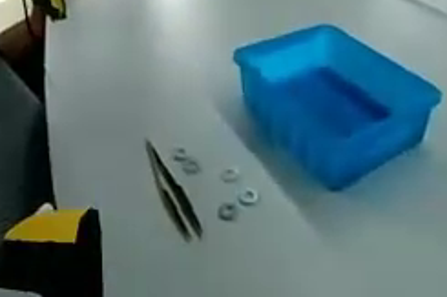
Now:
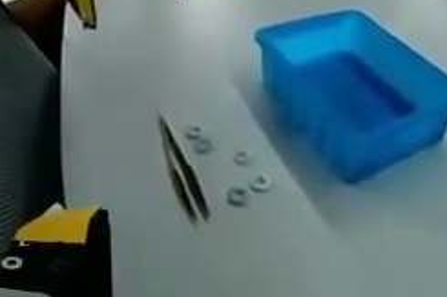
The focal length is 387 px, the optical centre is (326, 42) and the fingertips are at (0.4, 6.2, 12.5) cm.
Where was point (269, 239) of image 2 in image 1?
[258, 251]
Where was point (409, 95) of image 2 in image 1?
[386, 102]
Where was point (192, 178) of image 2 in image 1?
[183, 198]
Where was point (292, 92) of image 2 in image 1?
[272, 107]
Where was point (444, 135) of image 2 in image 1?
[423, 138]
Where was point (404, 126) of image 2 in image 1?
[382, 131]
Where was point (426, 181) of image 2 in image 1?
[409, 184]
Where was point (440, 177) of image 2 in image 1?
[423, 179]
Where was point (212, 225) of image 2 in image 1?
[204, 240]
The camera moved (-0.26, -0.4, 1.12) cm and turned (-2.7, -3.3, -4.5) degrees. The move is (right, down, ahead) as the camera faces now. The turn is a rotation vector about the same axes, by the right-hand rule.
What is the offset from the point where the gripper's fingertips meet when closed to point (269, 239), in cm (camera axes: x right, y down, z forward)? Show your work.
Same point in image 1: (258, 251)
Lens distortion: too large to triangulate
Estimated depth ≈ 23.1 cm
Right of the camera ≈ -3.8 cm
Down from the camera ≈ 13.1 cm
From the fingertips = (right, down, depth) - fingertips = (-3.8, 13.1, 23.1) - (0.4, 6.2, 12.5) = (-4.2, 6.9, 10.6) cm
Between the fingers? no
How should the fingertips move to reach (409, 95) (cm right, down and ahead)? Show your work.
Same point in image 1: (386, 102)
Lens distortion: small
With the camera's turn undone = (386, 102) rotated by (2.7, 3.3, 4.5) degrees = (404, 89)
Disparity in y = 89 - 95 = -6 px, too small to triangulate
Estimated depth ≈ 35.6 cm
Right of the camera ≈ 7.8 cm
Down from the camera ≈ 5.0 cm
From the fingertips = (right, down, depth) - fingertips = (7.8, 5.0, 35.6) - (0.4, 6.2, 12.5) = (7.4, -1.2, 23.1) cm
Between the fingers? no
